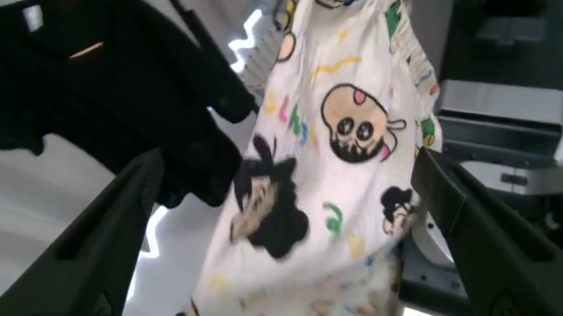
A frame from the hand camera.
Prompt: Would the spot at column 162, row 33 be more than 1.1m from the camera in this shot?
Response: No.

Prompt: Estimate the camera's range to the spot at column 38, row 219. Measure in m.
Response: About 1.076m.

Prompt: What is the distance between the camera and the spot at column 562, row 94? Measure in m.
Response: About 0.446m.

